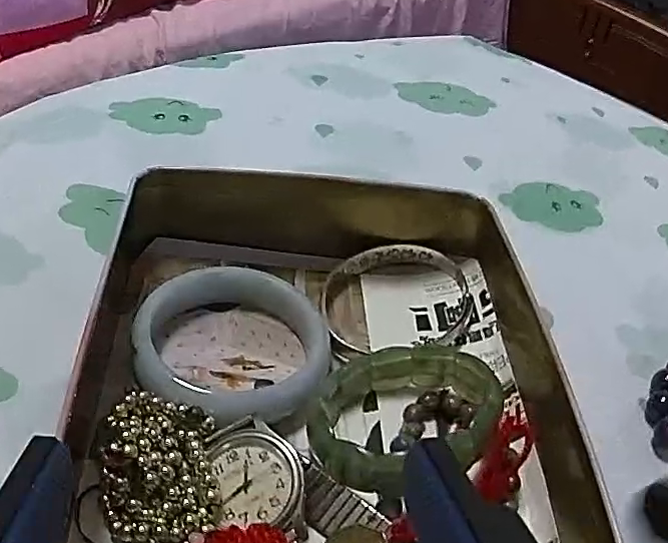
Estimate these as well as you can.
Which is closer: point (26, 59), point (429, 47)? point (429, 47)
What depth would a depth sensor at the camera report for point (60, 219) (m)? 0.27
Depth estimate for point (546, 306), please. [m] 0.28
